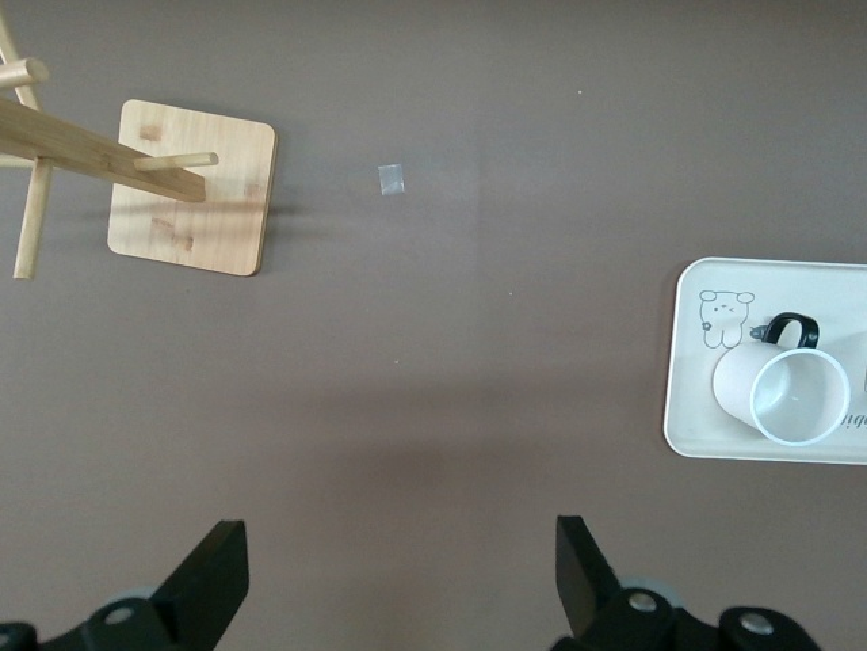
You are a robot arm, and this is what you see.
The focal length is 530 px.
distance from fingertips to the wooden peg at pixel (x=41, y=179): 32.0 centimetres.
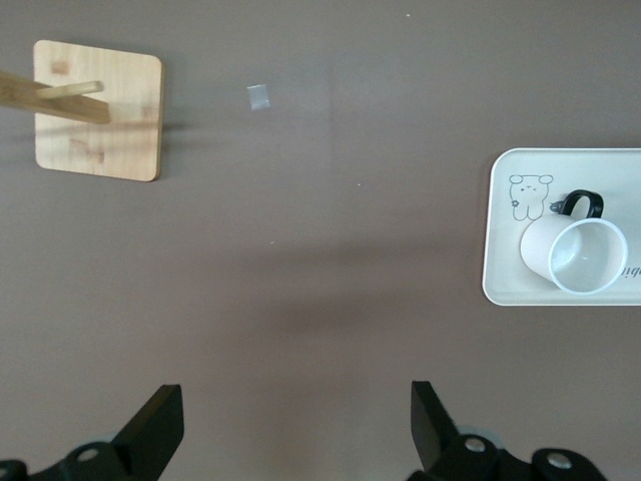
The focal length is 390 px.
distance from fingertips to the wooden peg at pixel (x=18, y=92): 38.2 centimetres.
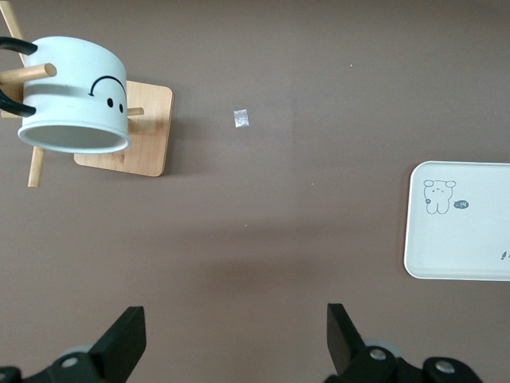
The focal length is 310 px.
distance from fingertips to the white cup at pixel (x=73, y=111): 23.0 centimetres.
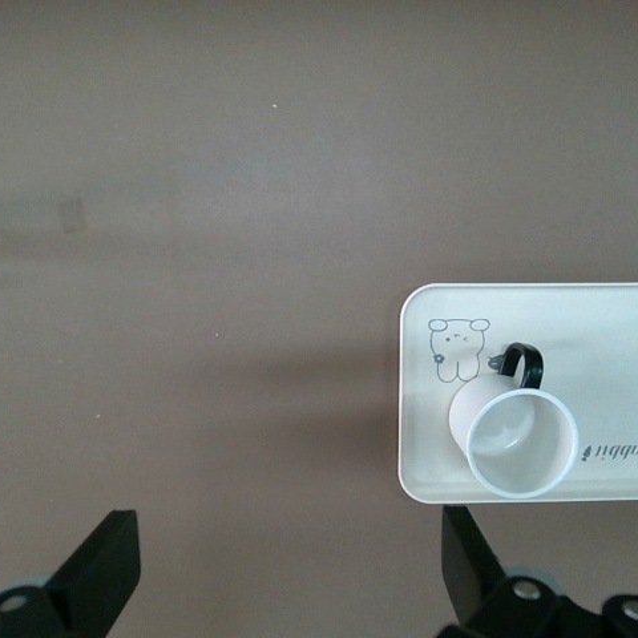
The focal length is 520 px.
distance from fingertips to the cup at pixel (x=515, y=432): 40.5 centimetres.
